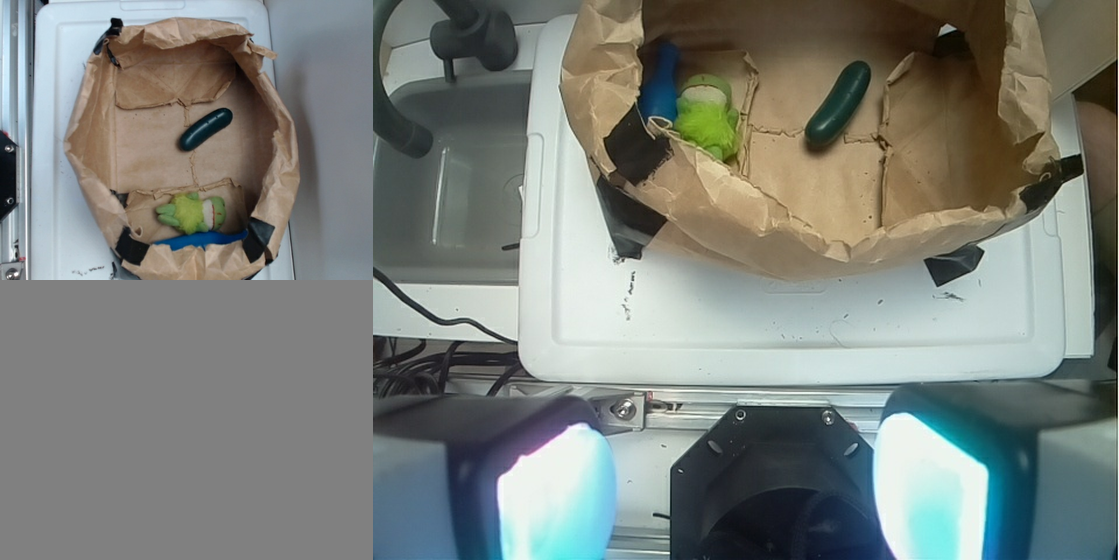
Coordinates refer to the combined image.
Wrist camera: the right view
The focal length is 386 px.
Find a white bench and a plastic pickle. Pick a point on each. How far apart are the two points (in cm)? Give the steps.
White bench: at (781, 328), depth ~ 27.5 cm
Plastic pickle: at (838, 104), depth ~ 26.5 cm
Offset in the image plane ~ 16.2 cm
Depth offset = 27.5 - 26.5 = 1.0 cm
Straight-line distance = sqrt(offset in the image plane**2 + depth offset**2) = sqrt(16.2**2 + 1.0**2) = 16.2 cm
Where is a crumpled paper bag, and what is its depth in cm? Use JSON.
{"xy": [758, 223], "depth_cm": 15.7}
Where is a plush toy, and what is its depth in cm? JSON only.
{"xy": [705, 117], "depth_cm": 25.2}
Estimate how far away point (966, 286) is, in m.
0.274
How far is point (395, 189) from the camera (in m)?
0.329
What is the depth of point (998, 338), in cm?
27.0
